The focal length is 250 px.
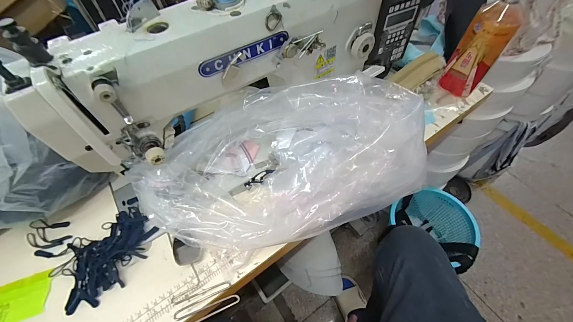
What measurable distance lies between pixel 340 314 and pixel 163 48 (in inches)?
38.22

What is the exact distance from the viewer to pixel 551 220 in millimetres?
1010

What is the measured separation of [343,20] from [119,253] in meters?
0.446

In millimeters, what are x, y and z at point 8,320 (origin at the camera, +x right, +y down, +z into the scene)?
(-348, 200, 307)

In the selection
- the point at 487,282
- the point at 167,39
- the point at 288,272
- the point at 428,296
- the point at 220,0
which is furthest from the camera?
the point at 487,282

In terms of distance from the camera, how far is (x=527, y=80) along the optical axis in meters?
0.590

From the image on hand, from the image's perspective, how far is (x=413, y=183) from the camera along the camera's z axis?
11.04 inches

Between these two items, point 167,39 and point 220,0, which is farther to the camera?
point 220,0

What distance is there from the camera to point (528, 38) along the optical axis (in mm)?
498

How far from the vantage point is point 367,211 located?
28.8cm

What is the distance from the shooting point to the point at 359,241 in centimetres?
101.7

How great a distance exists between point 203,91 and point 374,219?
948 millimetres

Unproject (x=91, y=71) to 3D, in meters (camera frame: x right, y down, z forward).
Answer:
(-0.179, -0.082, 0.225)

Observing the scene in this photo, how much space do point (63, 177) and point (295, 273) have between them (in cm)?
42.7

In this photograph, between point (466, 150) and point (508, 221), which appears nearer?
point (466, 150)

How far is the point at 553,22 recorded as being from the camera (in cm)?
53.2

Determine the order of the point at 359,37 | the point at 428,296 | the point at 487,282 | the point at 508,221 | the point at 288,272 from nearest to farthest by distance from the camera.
the point at 359,37 → the point at 428,296 → the point at 288,272 → the point at 487,282 → the point at 508,221

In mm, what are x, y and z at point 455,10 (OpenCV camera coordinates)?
(351, -314, 510)

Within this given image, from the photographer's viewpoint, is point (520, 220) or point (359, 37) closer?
point (359, 37)

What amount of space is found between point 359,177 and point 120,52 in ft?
0.926

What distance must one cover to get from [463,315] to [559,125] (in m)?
0.929

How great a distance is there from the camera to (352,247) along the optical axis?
3.311 feet

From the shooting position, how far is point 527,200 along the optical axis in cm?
105.4
